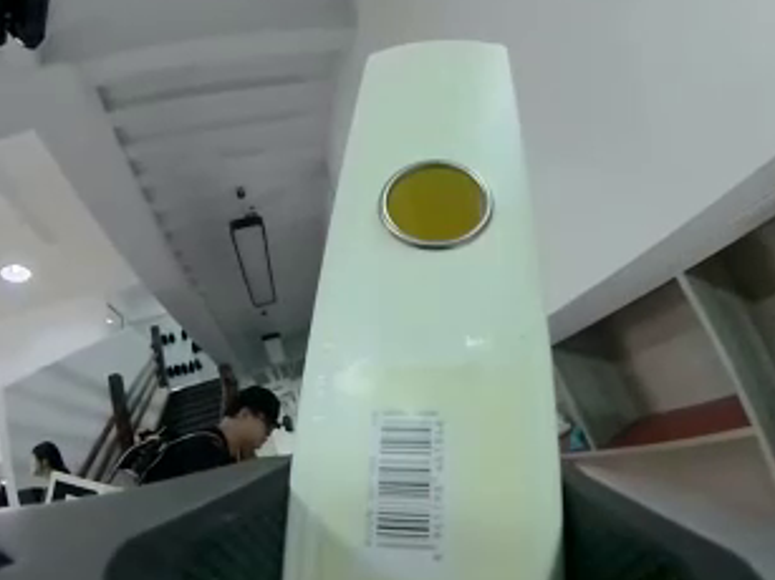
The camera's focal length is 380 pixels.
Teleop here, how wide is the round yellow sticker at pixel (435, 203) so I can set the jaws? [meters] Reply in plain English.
The estimated width of the round yellow sticker at pixel (435, 203) is 0.031m.
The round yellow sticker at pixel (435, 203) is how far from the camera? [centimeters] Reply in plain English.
The distance from the camera to the round yellow sticker at pixel (435, 203) is 10.3cm.
